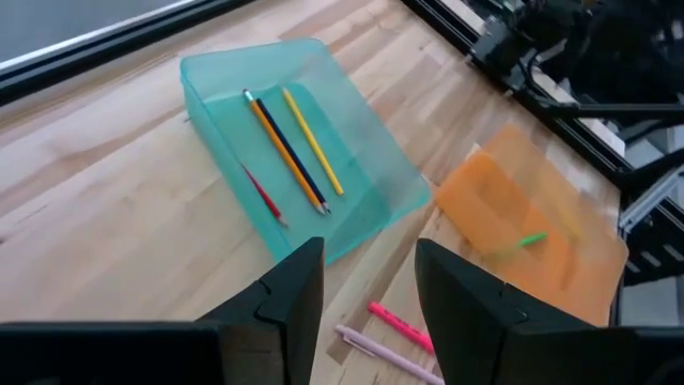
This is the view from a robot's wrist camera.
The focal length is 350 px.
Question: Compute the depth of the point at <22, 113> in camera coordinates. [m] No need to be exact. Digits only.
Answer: 0.33

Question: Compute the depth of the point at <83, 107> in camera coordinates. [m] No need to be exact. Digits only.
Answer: 0.35

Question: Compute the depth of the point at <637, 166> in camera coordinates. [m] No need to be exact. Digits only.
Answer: 0.71

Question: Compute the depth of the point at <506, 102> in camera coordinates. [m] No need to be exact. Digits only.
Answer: 0.69

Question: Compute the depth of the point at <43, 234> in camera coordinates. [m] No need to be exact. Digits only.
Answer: 0.29

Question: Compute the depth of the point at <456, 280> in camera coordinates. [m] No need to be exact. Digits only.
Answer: 0.08

